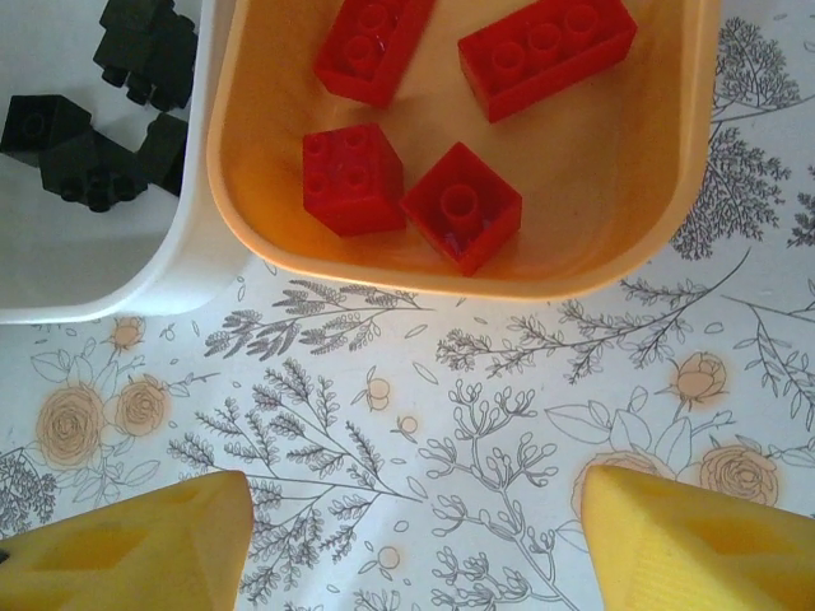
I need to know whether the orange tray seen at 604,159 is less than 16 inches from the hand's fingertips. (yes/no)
Yes
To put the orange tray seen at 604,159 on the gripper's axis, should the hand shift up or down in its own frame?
Up
